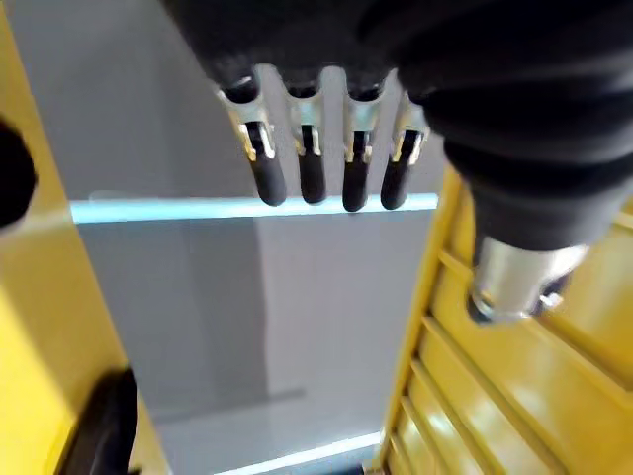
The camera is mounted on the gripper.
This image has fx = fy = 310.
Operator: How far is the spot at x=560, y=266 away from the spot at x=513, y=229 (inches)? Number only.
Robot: 0.8
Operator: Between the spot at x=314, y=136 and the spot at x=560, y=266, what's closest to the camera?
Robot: spot at x=560, y=266
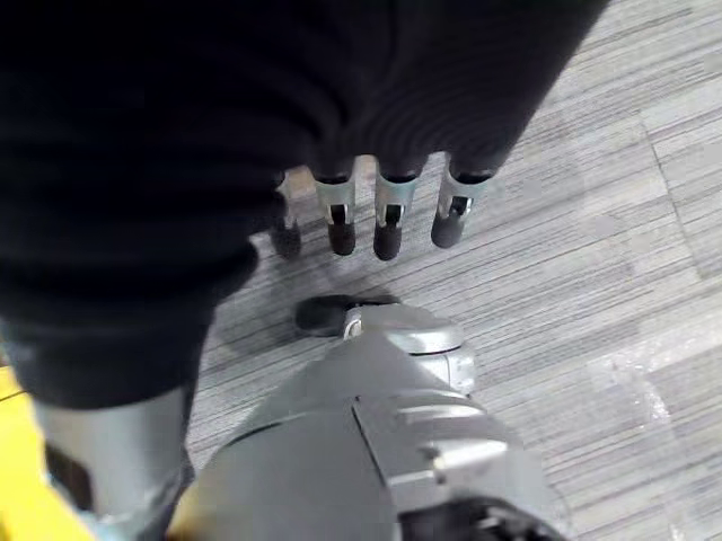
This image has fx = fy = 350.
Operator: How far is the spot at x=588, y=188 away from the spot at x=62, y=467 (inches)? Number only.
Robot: 27.6
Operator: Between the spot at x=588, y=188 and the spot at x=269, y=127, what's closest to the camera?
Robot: spot at x=269, y=127
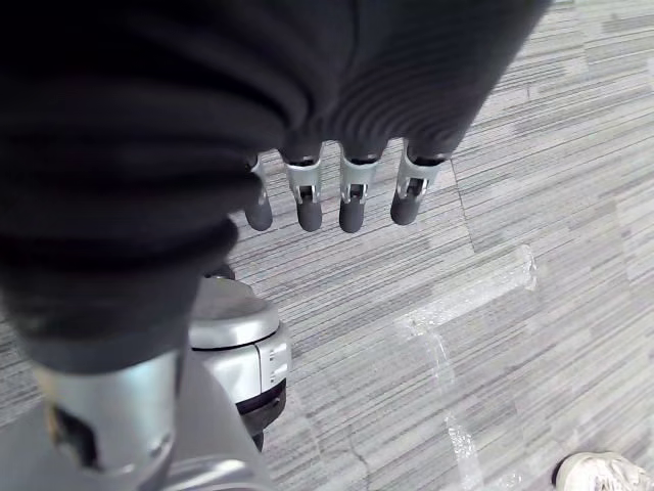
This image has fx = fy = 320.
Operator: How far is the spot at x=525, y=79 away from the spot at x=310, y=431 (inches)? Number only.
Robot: 33.3
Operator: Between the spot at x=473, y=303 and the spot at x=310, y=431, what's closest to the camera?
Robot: spot at x=310, y=431
